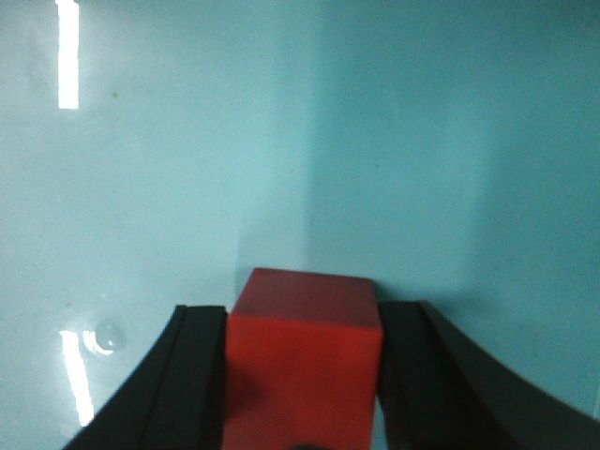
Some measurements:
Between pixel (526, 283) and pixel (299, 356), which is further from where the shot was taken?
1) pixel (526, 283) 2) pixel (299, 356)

1) pixel (526, 283)

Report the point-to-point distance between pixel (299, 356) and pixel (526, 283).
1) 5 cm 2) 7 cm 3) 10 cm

2) 7 cm

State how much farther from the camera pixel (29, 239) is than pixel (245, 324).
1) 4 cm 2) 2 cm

1) 4 cm

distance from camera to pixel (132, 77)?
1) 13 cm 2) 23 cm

1) 13 cm

